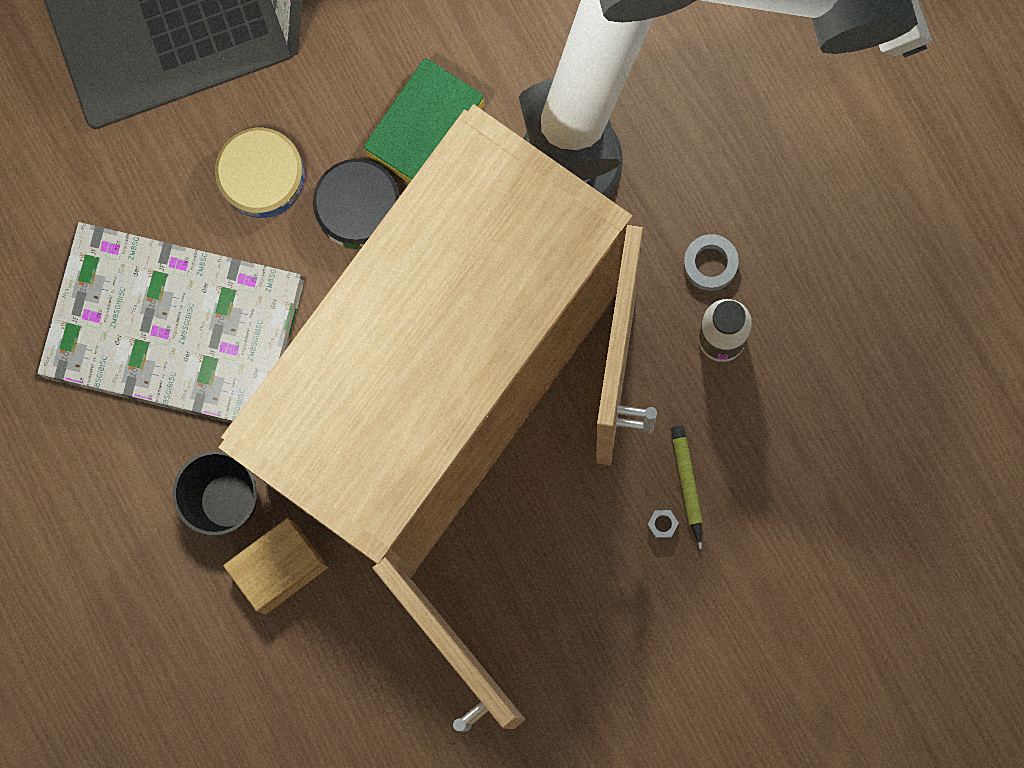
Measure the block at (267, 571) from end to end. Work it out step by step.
Actual span ≈ 7.7 cm
Opposite edges: (242, 591), (308, 542)
Span in the image = √((308 - 242)² + (591 - 542)²) = 82 px
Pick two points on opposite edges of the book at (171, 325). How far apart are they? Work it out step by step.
Actual span ≈ 15.5 cm
Opposite edges: (152, 403), (190, 248)
Span in the image = √((190 - 152)² + (403 - 248)²) = 160 px
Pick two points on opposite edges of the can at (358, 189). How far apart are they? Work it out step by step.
Actual span ≈ 8.5 cm
Opposite edges: (325, 234), (377, 164)
Span in the image = √((377 - 325)² + (234 - 164)²) = 87 px
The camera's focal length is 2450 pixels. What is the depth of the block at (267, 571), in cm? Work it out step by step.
Distance = focal length × actual span / span in the image = 2450 × 7.7 / 82 = 230.1 cm
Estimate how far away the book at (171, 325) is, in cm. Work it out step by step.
Distance = focal length × actual span / span in the image = 2450 × 15.5 / 160 = 237.3 cm
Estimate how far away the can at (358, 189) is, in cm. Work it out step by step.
Distance = focal length × actual span / span in the image = 2450 × 8.5 / 87 = 239.4 cm
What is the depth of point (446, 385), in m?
2.070
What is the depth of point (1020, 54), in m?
2.410
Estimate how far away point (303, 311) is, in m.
2.397
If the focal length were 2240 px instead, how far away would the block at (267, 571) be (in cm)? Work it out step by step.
Distance = focal length × actual span / span in the image = 2240 × 7.7 / 82 = 210.3 cm
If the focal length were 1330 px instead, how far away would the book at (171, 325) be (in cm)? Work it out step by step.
Distance = focal length × actual span / span in the image = 1330 × 15.5 / 160 = 128.8 cm
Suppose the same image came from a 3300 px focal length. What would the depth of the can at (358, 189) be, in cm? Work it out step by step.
Distance = focal length × actual span / span in the image = 3300 × 8.5 / 87 = 322.4 cm
